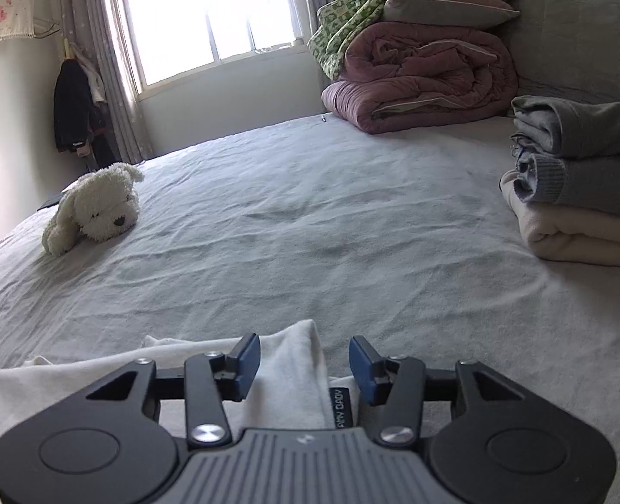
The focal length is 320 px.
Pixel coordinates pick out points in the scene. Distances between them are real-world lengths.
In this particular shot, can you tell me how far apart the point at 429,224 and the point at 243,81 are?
229.2 centimetres

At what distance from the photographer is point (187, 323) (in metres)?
0.233

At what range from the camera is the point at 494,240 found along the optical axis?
0.251 metres

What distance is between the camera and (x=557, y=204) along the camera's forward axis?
18.8cm

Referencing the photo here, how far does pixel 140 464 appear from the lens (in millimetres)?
42

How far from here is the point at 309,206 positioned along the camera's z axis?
0.395 metres

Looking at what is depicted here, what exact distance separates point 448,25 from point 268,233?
0.788 meters

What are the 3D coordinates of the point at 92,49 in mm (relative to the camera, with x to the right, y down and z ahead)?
(-1719, -1643, 1742)

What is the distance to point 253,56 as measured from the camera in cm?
204.8

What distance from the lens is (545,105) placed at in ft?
0.576

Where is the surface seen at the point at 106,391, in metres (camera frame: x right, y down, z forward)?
(-0.055, 0.037, 0.068)

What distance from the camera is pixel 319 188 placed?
0.449 meters

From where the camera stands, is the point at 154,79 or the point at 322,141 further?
the point at 154,79

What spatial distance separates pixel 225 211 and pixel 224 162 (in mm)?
393

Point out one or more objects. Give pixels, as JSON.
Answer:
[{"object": "white garment", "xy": [288, 366]}]

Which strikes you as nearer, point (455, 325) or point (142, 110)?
point (455, 325)

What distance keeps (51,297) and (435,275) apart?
0.447 meters

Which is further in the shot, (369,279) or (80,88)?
(80,88)
